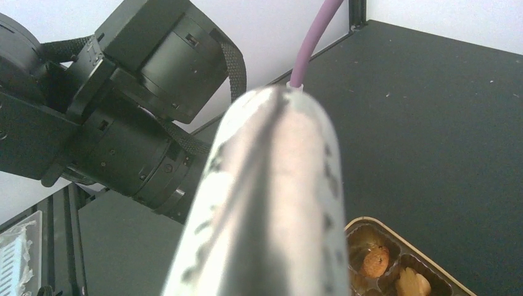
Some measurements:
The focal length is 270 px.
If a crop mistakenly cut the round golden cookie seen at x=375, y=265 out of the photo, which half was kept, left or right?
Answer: left
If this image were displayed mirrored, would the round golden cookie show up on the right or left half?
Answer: left
